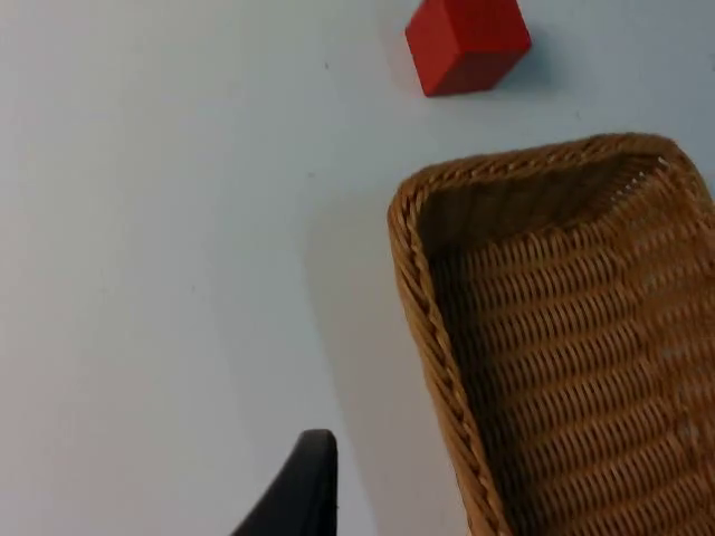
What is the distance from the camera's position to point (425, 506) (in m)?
0.354

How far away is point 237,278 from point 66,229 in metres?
0.086

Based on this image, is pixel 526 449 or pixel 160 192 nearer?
pixel 526 449

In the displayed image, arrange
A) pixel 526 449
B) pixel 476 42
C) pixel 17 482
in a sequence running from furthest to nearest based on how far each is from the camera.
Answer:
pixel 476 42 > pixel 17 482 > pixel 526 449

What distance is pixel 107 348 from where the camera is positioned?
0.330 meters

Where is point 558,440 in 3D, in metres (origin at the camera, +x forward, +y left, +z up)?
(0.376, -0.107, -0.087)

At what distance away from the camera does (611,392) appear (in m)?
0.394

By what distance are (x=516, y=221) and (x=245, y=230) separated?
15.4 cm

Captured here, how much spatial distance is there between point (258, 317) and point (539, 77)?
25.2 cm

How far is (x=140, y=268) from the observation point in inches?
13.61

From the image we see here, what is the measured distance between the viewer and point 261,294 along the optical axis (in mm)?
360

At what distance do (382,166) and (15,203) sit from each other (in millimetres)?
196

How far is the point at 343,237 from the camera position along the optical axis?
1.256ft

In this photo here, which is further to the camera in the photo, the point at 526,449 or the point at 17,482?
the point at 17,482

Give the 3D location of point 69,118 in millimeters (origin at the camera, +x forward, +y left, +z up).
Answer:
(359, 151, 84)

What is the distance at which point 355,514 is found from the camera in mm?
343

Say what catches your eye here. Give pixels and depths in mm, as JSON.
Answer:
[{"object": "basket", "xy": [559, 336], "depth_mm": 394}, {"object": "red cube", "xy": [466, 42], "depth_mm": 386}]

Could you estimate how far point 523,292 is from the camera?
39.6 cm
